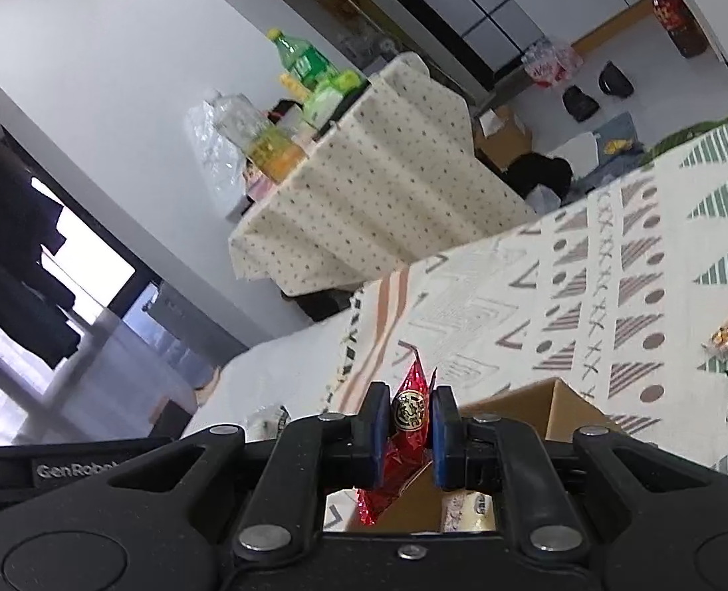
the small red foil snack at [408, 422] or pixel [141, 412] in front:
the small red foil snack at [408, 422]
depth to pixel [224, 117]:
0.85 metres
pixel [351, 181] camera range:
0.86 metres
pixel [152, 94] camera range:
1.73 metres
